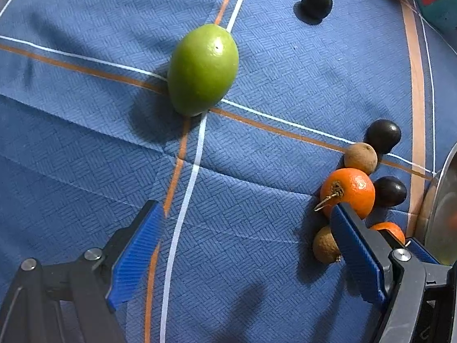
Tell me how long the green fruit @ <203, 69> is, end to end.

The span of the green fruit @ <203, 69> along its longest direction is 53 millimeters.

